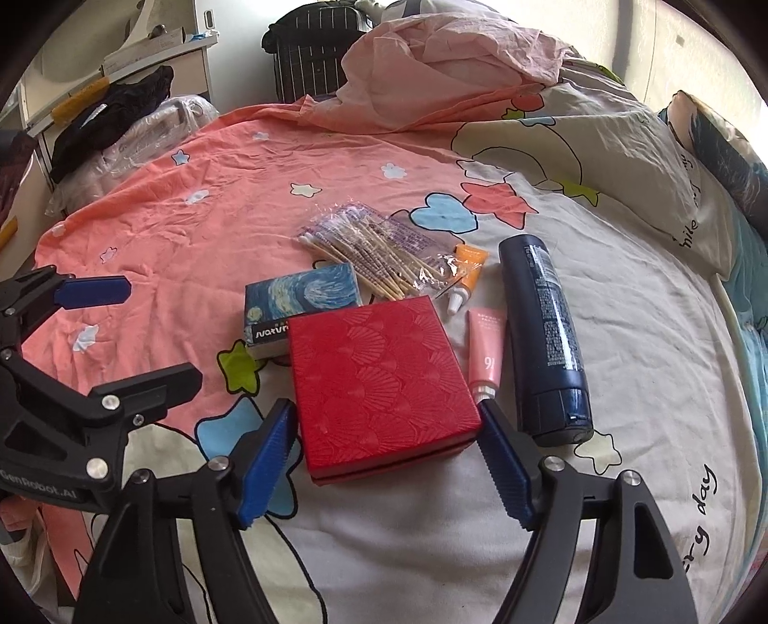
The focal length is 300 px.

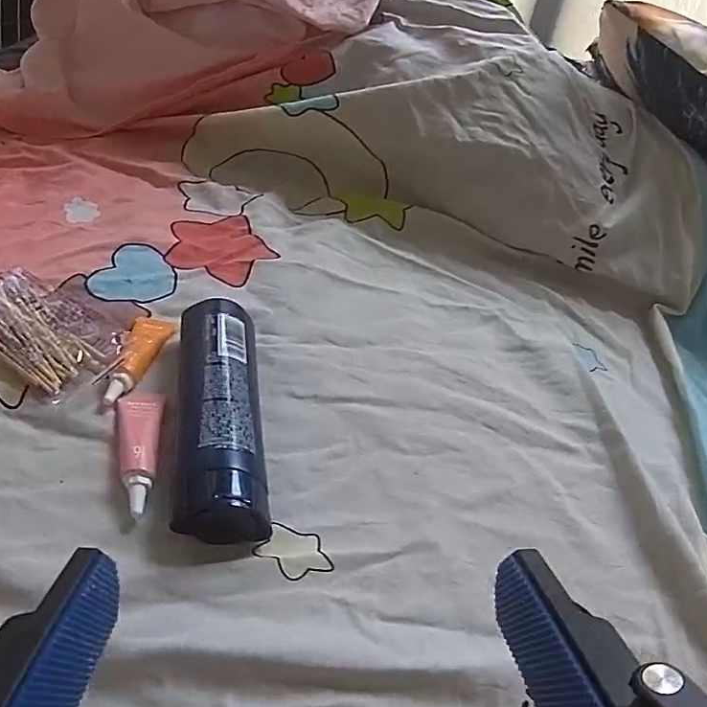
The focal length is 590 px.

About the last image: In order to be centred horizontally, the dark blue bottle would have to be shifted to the right.
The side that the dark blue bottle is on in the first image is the right.
